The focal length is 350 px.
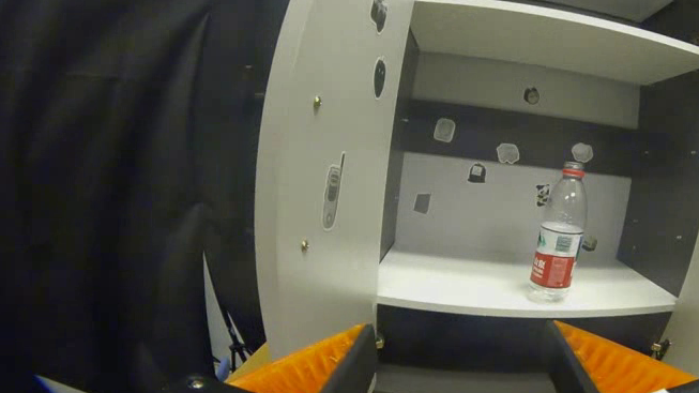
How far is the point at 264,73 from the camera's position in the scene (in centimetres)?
93.7

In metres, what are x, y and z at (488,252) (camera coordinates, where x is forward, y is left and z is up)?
(0.635, -0.271, -0.132)

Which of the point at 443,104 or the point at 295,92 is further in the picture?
the point at 443,104

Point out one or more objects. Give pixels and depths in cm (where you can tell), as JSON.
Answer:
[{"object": "doors", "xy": [332, 93], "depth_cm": 21.5}, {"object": "water bottle", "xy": [559, 232]}]

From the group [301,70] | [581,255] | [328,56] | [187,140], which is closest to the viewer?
[301,70]

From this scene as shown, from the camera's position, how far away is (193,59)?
0.915 metres

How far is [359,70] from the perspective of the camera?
0.823 ft

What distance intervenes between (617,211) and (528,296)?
0.352m

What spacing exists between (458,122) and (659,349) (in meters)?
0.598

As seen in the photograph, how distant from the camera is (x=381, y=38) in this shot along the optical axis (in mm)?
282

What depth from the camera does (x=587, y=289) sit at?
41.8 centimetres

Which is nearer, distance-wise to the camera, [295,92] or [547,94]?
[295,92]

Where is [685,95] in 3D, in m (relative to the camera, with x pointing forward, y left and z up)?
(0.328, -0.531, 0.180)

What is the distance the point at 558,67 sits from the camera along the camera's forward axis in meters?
0.533

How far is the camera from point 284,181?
0.180 meters

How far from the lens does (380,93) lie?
0.320m

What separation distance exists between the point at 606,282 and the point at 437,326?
0.338 meters

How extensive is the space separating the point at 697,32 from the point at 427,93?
1.739 feet
